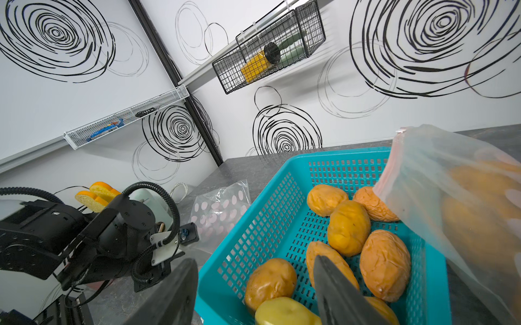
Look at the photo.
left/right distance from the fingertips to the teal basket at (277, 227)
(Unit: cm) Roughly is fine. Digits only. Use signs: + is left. -4
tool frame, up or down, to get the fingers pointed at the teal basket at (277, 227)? down
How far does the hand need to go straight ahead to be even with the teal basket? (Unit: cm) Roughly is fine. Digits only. 22
